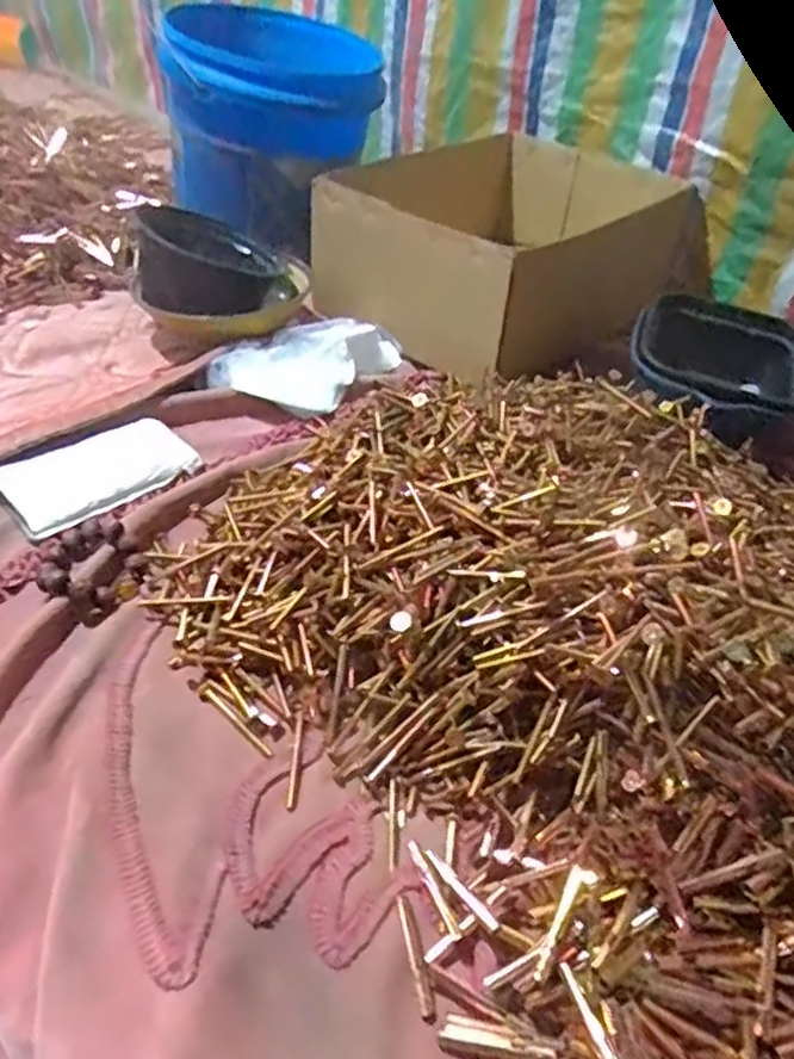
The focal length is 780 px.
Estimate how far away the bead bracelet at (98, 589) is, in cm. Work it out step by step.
Edge pixels: (115, 518), (50, 598)
True span: about 7.8 cm
Span in the image = sqrt((115 - 50)^2 + (598 - 518)^2) = 103 px
Depth = focal length * true span / span in the image = 780 * 7.8 / 103 = 59.1 cm
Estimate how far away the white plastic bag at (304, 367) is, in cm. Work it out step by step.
Edge pixels: (207, 388), (401, 350)
True span: about 21.2 cm
Span in the image = sqrt((401 - 207)^2 + (388 - 350)^2) = 198 px
Depth = focal length * true span / span in the image = 780 * 21.2 / 198 = 83.5 cm
